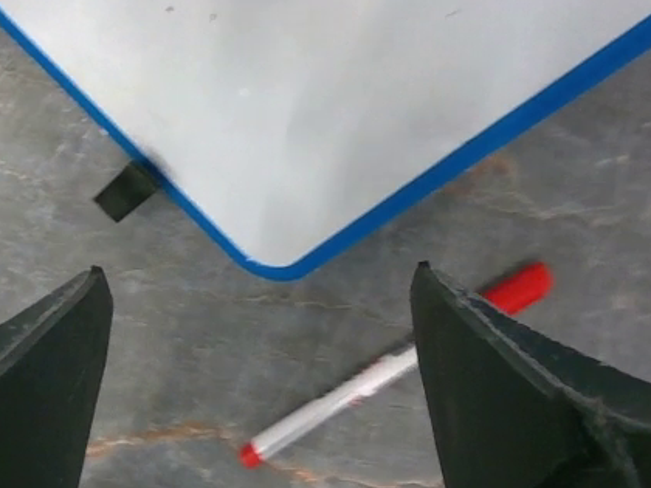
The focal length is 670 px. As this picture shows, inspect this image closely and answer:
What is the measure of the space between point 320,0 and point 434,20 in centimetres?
3.0

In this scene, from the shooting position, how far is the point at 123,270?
259 mm

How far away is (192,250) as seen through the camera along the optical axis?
26.1cm

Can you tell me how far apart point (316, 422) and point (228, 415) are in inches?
1.42

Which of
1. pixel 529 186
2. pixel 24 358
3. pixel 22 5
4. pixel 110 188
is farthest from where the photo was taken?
pixel 529 186

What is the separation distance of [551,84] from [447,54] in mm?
25

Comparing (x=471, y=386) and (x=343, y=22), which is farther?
(x=343, y=22)

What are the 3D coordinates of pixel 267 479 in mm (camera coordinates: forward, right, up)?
(278, -24, -96)

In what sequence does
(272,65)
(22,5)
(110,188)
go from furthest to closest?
(110,188) > (22,5) > (272,65)

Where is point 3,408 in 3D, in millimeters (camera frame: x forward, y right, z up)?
(83, -41, -21)

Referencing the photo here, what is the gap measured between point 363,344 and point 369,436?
39mm

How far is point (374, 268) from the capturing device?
27.1 cm

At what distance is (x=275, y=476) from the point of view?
0.28m

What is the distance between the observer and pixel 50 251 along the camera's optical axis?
254mm

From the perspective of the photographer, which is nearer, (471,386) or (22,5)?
(471,386)

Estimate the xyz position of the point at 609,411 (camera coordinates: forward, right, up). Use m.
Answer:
(0.075, 0.030, -0.018)

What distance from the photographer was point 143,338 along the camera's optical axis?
10.39 inches

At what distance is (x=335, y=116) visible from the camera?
0.616 feet

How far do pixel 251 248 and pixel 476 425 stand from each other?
0.14 meters

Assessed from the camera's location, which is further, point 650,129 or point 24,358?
point 650,129

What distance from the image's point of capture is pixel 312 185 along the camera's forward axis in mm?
206

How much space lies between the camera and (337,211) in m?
0.21
